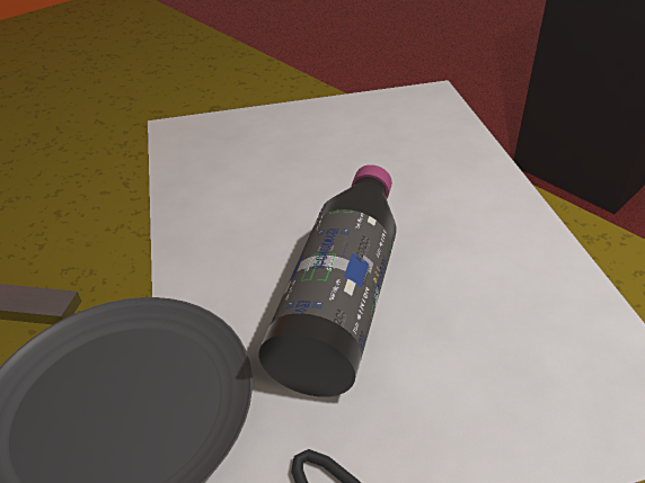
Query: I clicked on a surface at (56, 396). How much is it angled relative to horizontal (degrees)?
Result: 0 deg
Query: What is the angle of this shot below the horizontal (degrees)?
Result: 42 deg
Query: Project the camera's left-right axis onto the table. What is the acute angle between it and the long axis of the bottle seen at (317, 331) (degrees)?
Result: 74 deg
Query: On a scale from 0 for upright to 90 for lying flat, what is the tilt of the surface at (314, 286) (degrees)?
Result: 80 deg
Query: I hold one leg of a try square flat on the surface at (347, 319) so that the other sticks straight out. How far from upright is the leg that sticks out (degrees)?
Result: 42 deg
